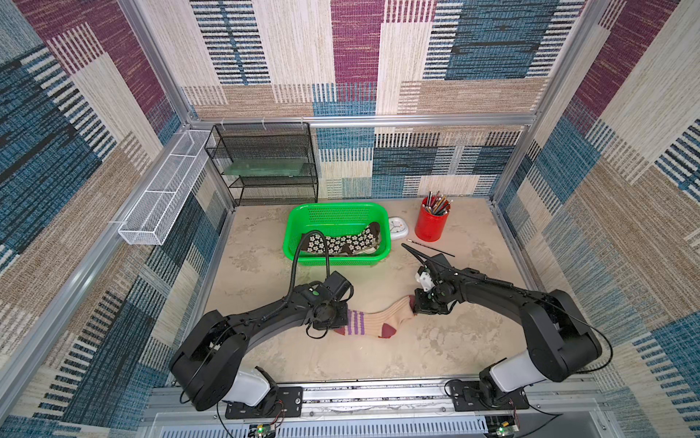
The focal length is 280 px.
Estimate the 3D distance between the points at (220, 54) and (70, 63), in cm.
34.7
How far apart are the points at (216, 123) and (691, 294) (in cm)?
128.6
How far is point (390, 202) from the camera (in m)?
1.242
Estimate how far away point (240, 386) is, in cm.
53.6
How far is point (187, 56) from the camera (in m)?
0.801
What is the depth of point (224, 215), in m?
1.226
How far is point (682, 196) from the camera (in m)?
0.555
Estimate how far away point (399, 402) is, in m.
0.757
